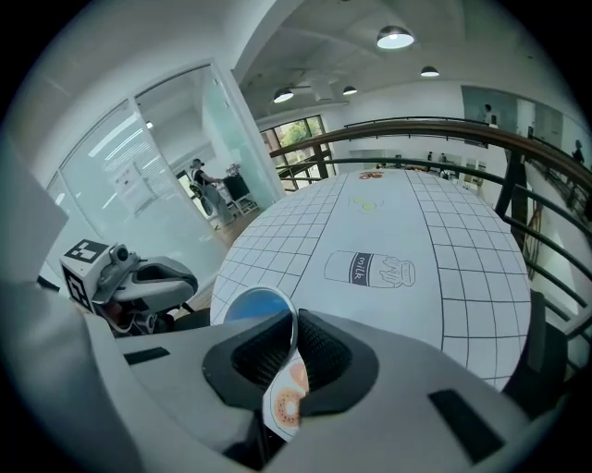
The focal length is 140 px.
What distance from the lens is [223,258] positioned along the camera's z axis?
1613 millimetres

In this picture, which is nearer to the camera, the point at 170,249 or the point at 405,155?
the point at 170,249

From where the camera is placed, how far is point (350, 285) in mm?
266

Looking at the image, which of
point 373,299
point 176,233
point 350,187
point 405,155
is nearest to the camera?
point 373,299

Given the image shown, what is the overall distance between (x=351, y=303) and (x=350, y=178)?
59.3 cm

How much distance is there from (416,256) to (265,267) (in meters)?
0.39

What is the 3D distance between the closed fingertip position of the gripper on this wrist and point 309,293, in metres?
0.20

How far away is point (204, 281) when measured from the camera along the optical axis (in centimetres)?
155.7

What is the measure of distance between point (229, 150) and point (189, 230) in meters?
1.46

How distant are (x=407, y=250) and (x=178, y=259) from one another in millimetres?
1911

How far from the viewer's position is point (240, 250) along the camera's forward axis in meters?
0.52

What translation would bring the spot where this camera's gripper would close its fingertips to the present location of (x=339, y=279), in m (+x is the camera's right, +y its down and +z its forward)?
(0.100, 0.036, 0.179)

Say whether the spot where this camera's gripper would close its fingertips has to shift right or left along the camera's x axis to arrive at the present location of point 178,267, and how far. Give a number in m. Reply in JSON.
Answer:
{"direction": "left", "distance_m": 0.153}

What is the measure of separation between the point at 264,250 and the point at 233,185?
2517mm

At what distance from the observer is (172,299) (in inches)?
4.72

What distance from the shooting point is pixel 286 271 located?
1.187 ft

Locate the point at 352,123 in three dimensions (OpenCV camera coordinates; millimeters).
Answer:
(2164, -4439, 4231)

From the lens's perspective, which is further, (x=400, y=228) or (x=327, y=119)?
(x=327, y=119)

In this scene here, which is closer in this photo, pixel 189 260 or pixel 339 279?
pixel 339 279

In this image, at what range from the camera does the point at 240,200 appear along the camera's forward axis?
2838 millimetres

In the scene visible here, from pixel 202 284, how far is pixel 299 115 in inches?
216.44

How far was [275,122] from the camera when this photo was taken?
359.6 cm

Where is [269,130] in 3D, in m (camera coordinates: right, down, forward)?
(-0.901, -3.597, 3.915)

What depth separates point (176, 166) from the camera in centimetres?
253.3

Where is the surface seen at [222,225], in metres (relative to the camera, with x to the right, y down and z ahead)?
(-1.806, -0.303, 3.145)

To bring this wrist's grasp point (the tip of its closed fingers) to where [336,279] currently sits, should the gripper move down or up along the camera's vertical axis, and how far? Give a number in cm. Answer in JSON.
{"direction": "down", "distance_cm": 3.7}

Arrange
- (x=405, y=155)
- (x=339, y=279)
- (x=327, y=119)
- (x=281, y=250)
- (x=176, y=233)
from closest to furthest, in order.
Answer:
(x=339, y=279) < (x=281, y=250) < (x=176, y=233) < (x=405, y=155) < (x=327, y=119)
